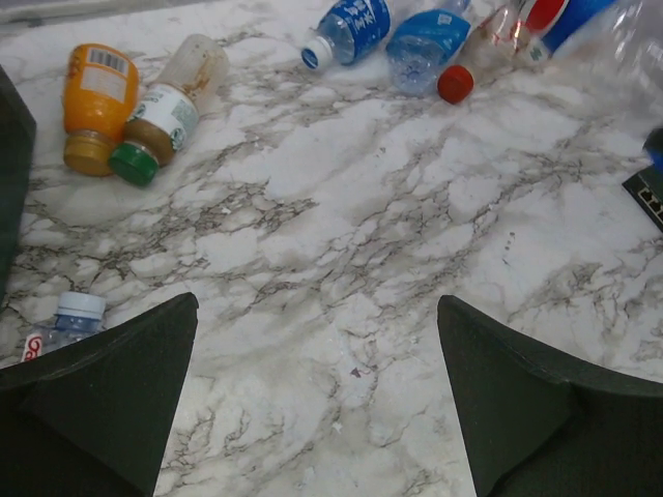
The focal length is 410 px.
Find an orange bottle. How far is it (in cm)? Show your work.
Position in the image: (99, 98)
Endpoints: (86, 173), (108, 48)
Size in pixels = sqrt((108 - 86)^2 + (173 - 48)^2) = 127 px
Real size ≈ 12.3 cm
Depth = focal length * real size / size in pixels = 410 * 12.3 / 127 = 39.7 cm
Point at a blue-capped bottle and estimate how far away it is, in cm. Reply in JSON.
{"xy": [425, 44], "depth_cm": 47.1}
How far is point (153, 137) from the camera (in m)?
0.367
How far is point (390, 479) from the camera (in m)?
0.319
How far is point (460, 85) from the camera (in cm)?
47.1
